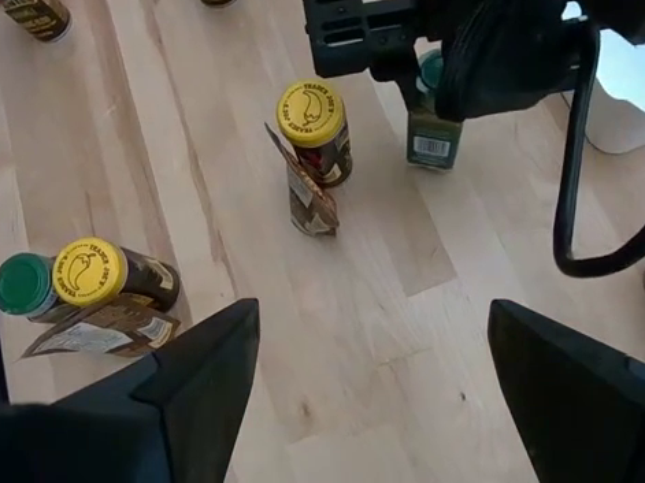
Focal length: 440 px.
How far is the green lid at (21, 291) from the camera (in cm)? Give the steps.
Real size ≈ 4.2 cm
Edge pixels: (21, 253), (21, 314)
Size in the image = 314 - 253 = 61 px
Depth = focal length * real size / size in the image = 440 * 4.2 / 61 = 30.3 cm
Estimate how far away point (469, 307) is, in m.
0.375
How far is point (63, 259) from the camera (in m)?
0.307
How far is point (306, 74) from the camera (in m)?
0.445
